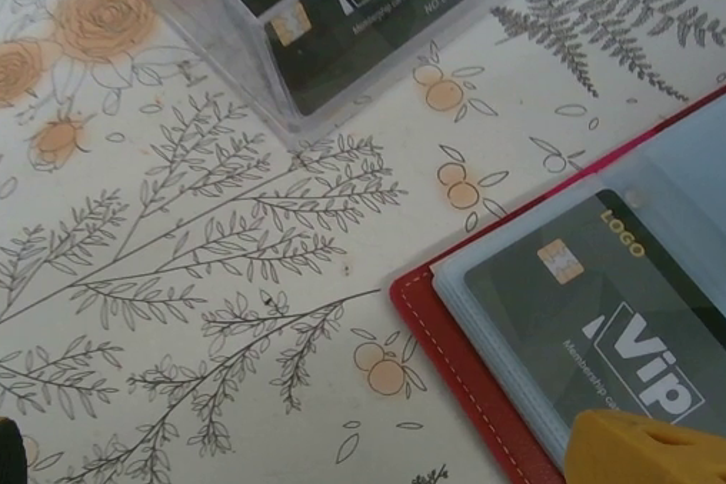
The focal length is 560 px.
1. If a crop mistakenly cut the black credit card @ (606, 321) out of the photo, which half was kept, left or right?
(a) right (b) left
(b)
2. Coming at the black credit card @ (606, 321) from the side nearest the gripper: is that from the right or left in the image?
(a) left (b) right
(a)
